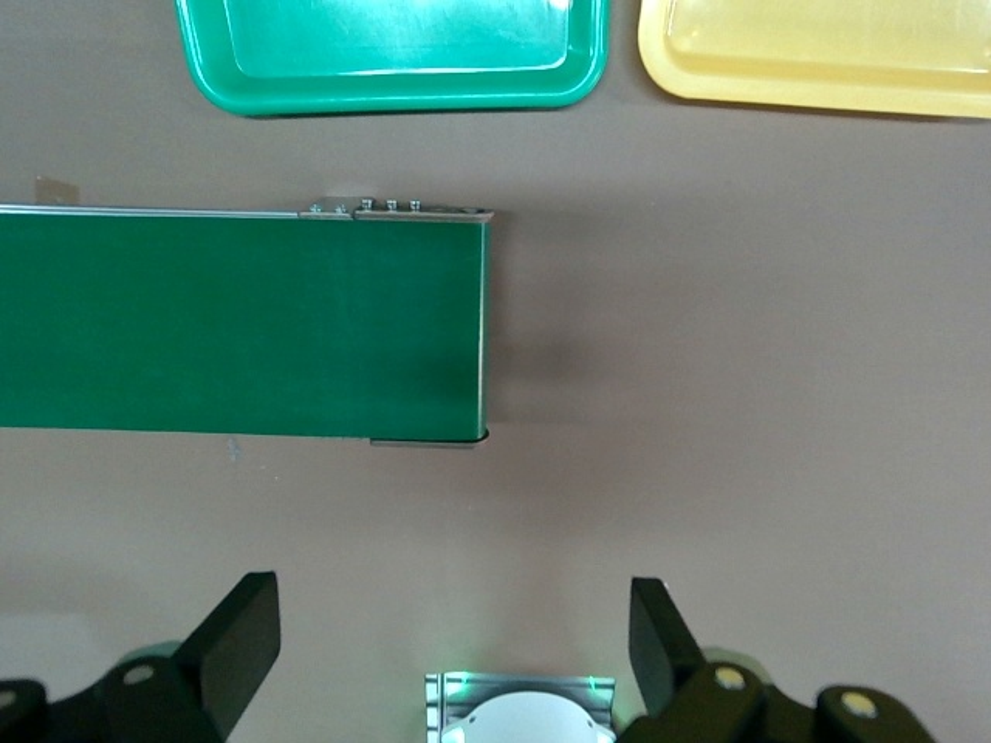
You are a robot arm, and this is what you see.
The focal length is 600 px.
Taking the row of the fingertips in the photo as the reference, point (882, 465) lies above it.
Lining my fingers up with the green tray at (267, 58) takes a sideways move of 135 mm to the left.
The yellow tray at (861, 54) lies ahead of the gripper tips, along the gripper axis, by 236 mm.
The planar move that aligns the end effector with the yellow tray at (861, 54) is 241 mm to the right and 235 mm up.
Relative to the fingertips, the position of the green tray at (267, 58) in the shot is higher.
